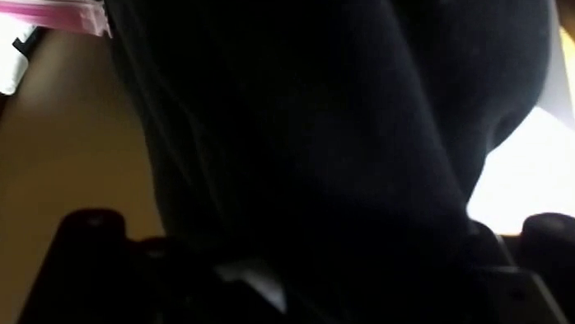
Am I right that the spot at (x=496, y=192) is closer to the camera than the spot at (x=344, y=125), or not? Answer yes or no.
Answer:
no
